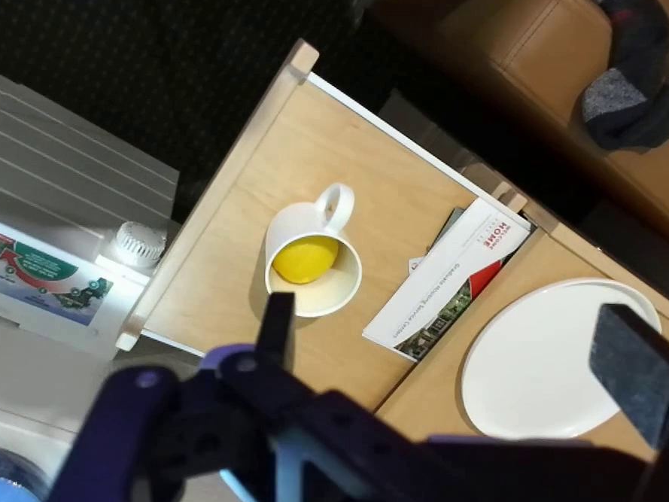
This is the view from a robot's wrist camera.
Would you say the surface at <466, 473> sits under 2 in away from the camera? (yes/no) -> No.
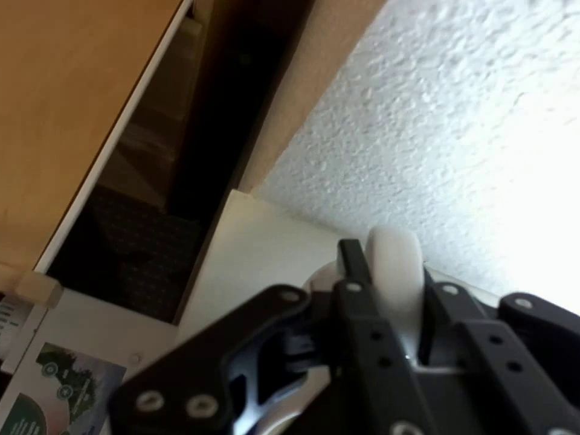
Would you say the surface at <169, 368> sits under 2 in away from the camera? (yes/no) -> No.
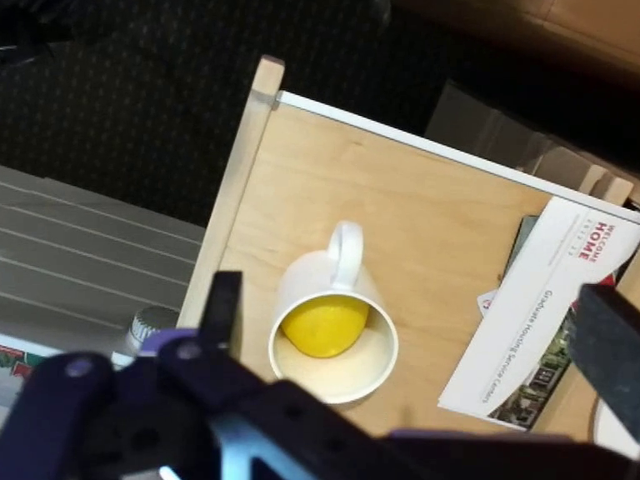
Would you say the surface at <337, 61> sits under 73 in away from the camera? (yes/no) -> Yes.
